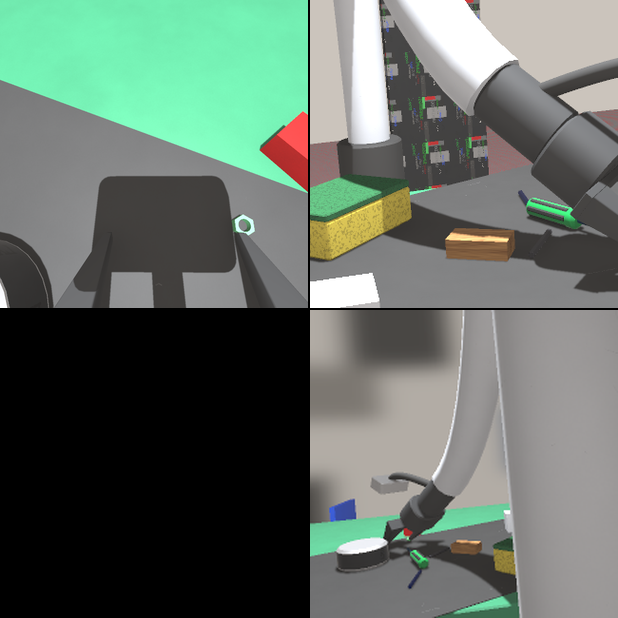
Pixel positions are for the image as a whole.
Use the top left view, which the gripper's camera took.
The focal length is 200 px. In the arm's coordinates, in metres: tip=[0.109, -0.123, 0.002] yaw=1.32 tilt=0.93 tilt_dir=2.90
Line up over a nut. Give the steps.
Nut: at (248, 223)
Spot straight below the gripper: (173, 235)
Error right in the image ≈ 0.040 m
Error up in the image ≈ 0.007 m
Image right, in the arm's axes = (cos(yaw), sin(yaw)) = (cos(1.32), sin(1.32)) = (0.248, 0.969)
Image up, in the arm's axes = (-sin(yaw), cos(yaw)) = (-0.969, 0.248)
Move = error right × image right + error up × image up = 0.040 × (0.248, 0.969) + 0.007 × (-0.969, 0.248) = (0.003, 0.040) m
Target = tip + move = (0.109, -0.123) + (0.003, 0.040) = (0.112, -0.083) m
Distance to move = √(0.003² + 0.040²) = 0.040 m
Lined up before the move (within 0.02 m)? 0.040 ≥ 0.02, so no
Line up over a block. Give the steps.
Block: at (291, 149)
Spot straight below the gripper: (173, 235)
Error right in the image ≈ 0.065 m
Error up in the image ≈ 0.044 m
Image right, in the arm's axes = (cos(yaw), sin(yaw)) = (cos(1.32), sin(1.32)) = (0.248, 0.969)
Image up, in the arm's axes = (-sin(yaw), cos(yaw)) = (-0.969, 0.248)
Move = error right × image right + error up × image up = 0.065 × (0.248, 0.969) + 0.044 × (-0.969, 0.248) = (-0.027, 0.074) m
Target = tip + move = (0.109, -0.123) + (-0.027, 0.074) = (0.082, -0.049) m
Distance to move = √((-0.027)² + 0.074²) = 0.079 m
Lined up before the move (within 0.02 m)? 0.079 ≥ 0.02, so no
